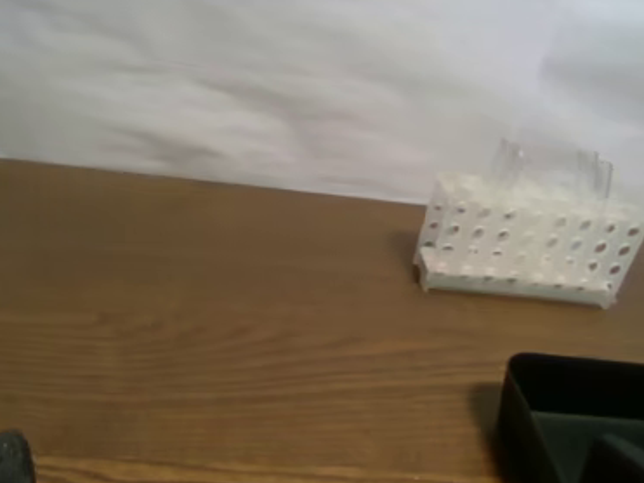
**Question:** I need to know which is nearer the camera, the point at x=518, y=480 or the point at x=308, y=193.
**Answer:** The point at x=518, y=480, I think.

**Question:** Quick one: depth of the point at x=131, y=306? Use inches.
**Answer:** Its depth is about 16.3 inches.

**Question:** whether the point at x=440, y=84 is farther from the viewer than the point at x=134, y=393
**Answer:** yes

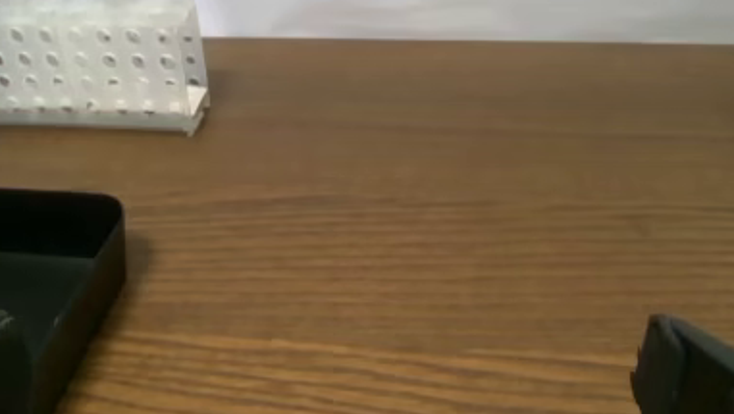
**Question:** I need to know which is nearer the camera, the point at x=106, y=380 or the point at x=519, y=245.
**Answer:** The point at x=106, y=380, I think.

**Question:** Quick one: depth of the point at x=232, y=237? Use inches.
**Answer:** Its depth is about 15.0 inches.

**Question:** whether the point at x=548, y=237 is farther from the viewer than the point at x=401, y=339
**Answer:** yes

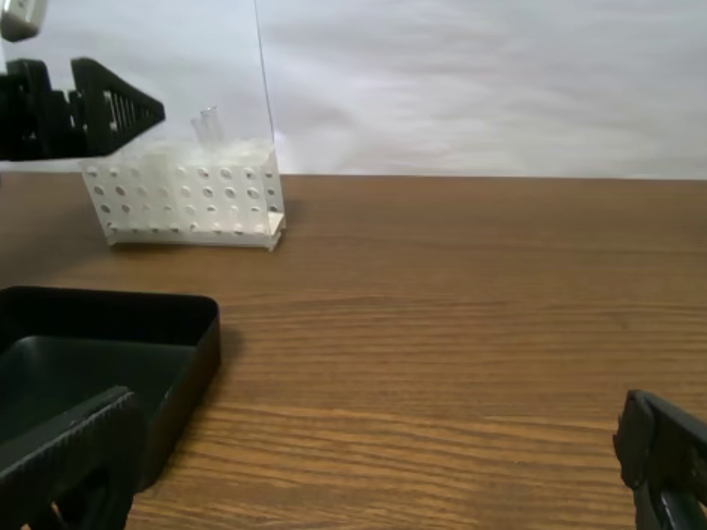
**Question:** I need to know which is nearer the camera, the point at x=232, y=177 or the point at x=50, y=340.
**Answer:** The point at x=50, y=340, I think.

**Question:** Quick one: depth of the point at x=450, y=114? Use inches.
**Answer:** Its depth is about 22.7 inches.

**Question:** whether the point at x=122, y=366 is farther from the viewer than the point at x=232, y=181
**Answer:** no

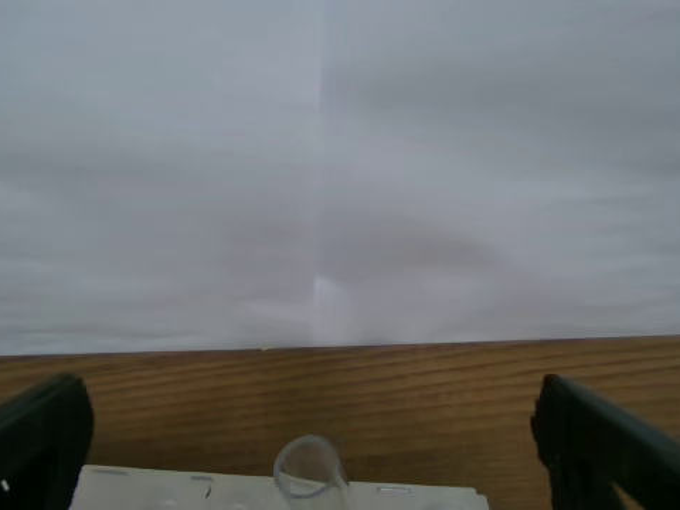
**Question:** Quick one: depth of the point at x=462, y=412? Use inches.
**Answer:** Its depth is about 10.8 inches.

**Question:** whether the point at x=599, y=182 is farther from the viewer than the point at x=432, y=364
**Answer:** no

